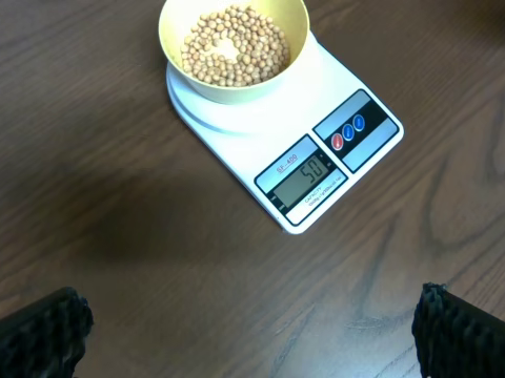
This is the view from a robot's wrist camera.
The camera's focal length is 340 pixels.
how far do the fingers have to go forward to get to the white scale located at [299, 141]
Roughly is fine. Tell me briefly.
About 9 inches.

left or right for the white scale located at [299, 141]
Tell me briefly.
The answer is right.

